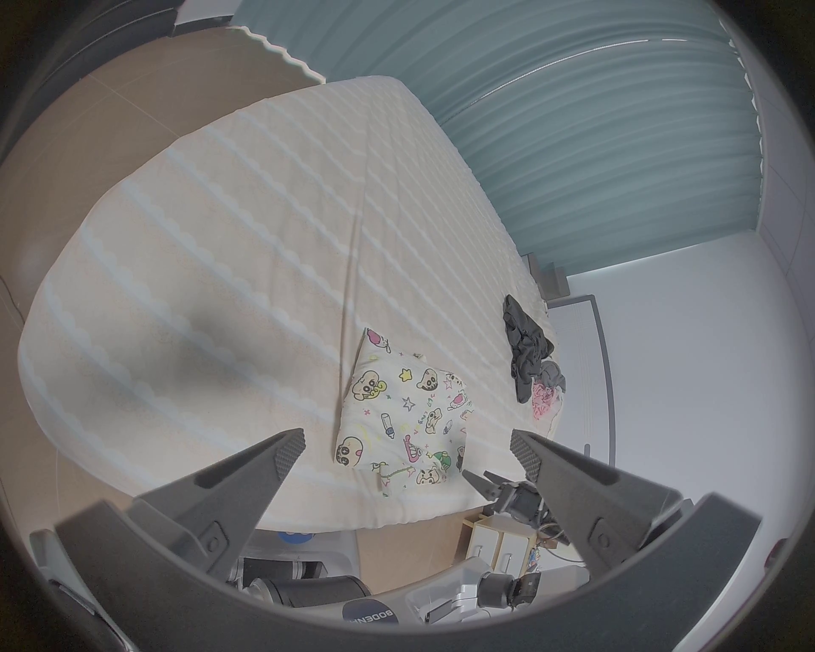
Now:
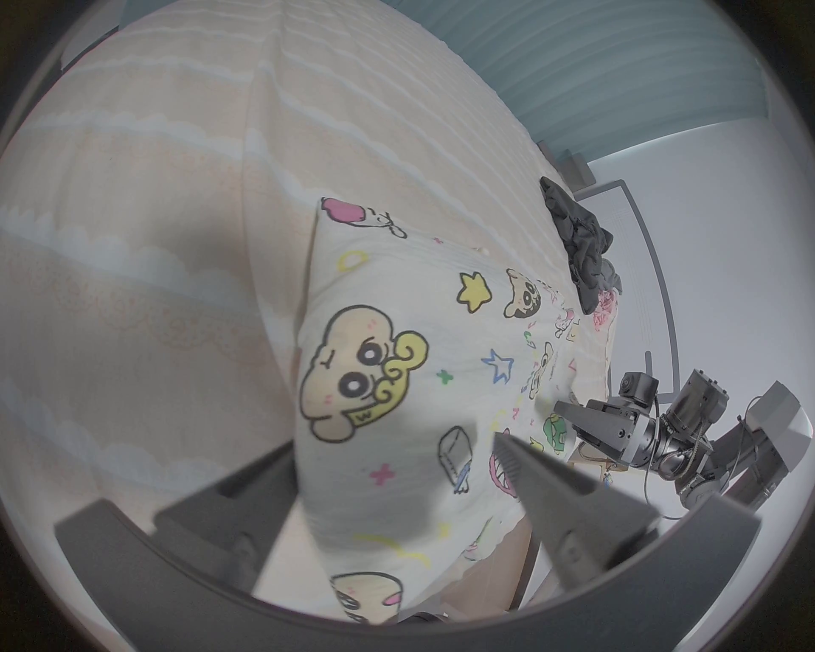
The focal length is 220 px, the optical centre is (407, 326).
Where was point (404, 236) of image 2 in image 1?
[389, 351]
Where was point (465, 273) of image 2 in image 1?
[404, 369]
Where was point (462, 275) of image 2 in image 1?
[403, 369]
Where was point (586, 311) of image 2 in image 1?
[520, 400]
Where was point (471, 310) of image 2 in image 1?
[403, 380]
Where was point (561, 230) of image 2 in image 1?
[510, 337]
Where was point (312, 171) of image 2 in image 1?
[364, 315]
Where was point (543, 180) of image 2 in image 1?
[507, 298]
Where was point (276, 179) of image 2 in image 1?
[353, 318]
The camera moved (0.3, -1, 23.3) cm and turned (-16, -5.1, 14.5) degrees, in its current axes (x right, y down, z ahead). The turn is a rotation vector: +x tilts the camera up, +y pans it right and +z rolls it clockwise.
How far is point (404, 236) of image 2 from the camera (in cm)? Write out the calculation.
In image 1: (389, 351)
Lens distortion: small
Without the rotation = (389, 351) rotated by (16, 5.1, -14.5) degrees = (408, 291)
Disparity in y = 291 - 236 = 55 px
Pixels from centre = 291 - 326 = -35 px
Depth = (focal length * move down - pixels from centre * move ahead) / disparity = (220 * (-1) - (-35) * 23.3) / 55 = (-220 - (-815.5)) / 55 = 595.5 / 55 = 10.8 cm
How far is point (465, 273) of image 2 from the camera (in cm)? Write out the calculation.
In image 1: (404, 369)
Lens distortion: small
Without the rotation = (404, 369) rotated by (16, 5.1, -14.5) degrees = (426, 305)
Disparity in x = 426 - 465 = -39 px
Pixels from centre = 426 - 407 = 19 px
Depth = (focal length * move right - pixels from centre * move ahead) / disparity = (220 * 0.3 - 19 * 23.3) / (-39) = (66 - 442.7) / (-39) = -376.7 / (-39) = 9.7 cm
